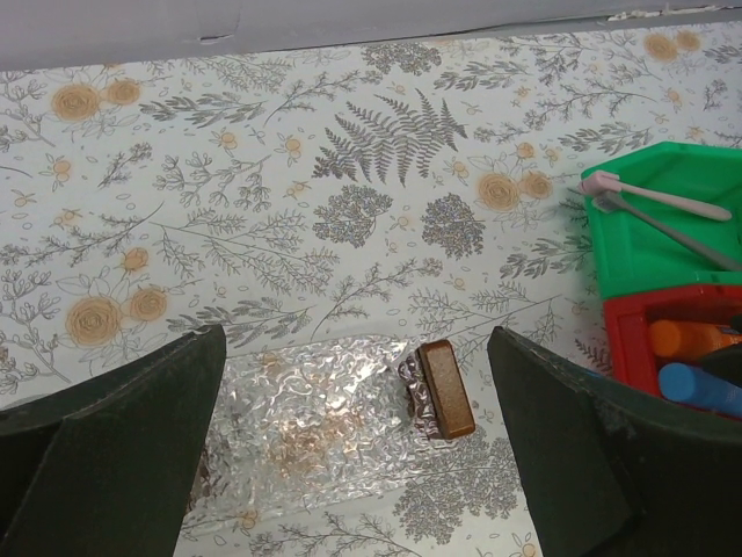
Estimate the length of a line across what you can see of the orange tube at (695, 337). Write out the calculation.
Actual size ≈ 2.8 cm
Opposite edges: (694, 360), (696, 323)
Size in pixels = √((696 - 694)² + (360 - 323)²) = 37 px
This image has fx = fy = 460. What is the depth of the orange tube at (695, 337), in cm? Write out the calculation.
Distance from the camera = focal length × actual size / size in pixels = 460 × 2.8 / 37 = 34.8 cm
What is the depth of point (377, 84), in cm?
44.4
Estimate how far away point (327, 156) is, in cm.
41.3
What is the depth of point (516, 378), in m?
0.127
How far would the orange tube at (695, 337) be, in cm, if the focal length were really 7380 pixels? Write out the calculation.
Distance from the camera = focal length × actual size / size in pixels = 7380 × 2.8 / 37 = 558.5 cm
